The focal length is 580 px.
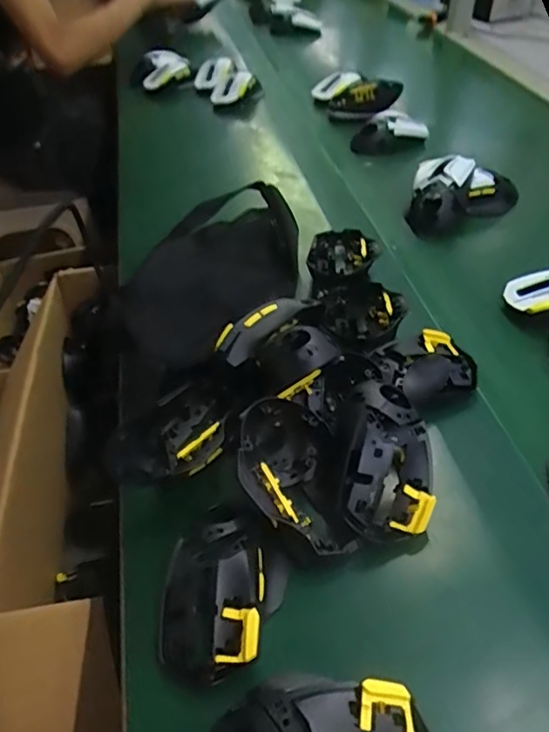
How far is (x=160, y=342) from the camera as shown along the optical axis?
0.471m

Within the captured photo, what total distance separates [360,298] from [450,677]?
1.084ft

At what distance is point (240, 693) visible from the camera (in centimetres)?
33.3

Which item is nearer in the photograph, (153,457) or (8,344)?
(153,457)

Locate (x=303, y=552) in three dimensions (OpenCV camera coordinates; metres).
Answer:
(0.019, 0.125, 0.388)

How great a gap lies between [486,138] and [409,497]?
3.813ft

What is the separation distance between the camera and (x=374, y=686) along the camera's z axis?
1.006 ft

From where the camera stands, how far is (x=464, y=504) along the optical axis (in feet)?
1.354

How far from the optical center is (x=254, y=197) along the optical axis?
2.014 feet

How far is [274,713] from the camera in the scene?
1.004ft

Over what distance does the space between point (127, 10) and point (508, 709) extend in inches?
44.86

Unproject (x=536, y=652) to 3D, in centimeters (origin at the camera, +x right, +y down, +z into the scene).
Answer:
(15.4, 16.8, 34.2)

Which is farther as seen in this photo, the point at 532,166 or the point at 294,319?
the point at 532,166

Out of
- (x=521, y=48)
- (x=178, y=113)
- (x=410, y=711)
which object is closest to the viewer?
(x=410, y=711)

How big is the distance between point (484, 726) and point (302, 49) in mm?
1293

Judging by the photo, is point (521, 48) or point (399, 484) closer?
point (399, 484)

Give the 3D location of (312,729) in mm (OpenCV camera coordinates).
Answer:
(19, 182, 291)

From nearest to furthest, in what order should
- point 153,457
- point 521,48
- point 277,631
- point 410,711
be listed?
point 410,711
point 277,631
point 153,457
point 521,48

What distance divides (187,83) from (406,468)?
841 mm

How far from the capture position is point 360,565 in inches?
15.30

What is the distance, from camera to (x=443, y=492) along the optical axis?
416 mm

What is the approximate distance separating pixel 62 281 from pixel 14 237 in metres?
0.493

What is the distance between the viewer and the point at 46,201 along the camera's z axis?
122.0 cm
